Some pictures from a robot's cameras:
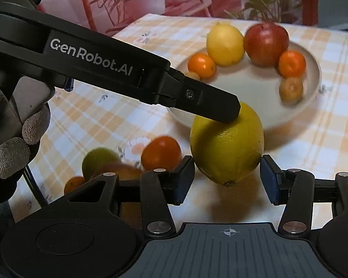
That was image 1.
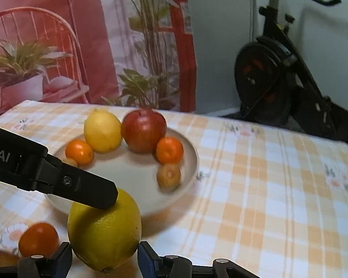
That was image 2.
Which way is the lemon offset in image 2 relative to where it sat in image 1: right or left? left
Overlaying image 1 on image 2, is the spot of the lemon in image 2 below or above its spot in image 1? below
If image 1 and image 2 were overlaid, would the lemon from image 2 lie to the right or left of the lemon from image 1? left
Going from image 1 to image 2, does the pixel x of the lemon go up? no
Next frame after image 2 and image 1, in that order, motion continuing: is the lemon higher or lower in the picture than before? higher
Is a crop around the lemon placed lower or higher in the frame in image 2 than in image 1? lower
